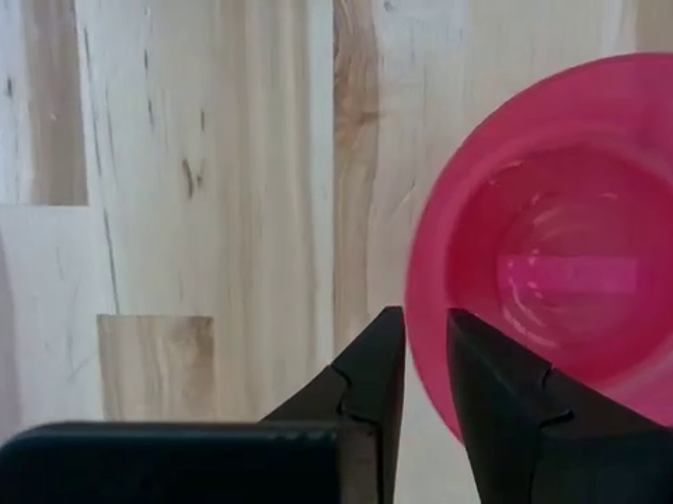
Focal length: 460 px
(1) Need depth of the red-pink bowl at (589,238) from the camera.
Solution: 0.152 m.
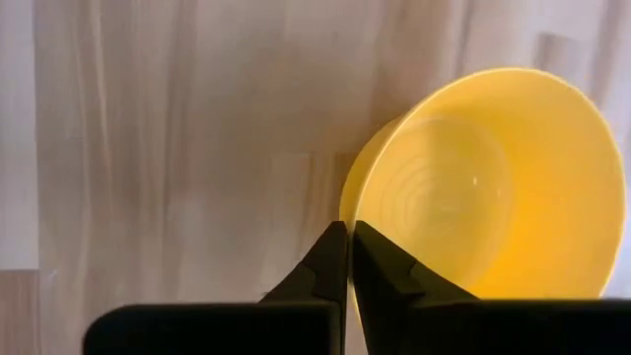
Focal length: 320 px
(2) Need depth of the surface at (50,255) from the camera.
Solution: 0.126 m.
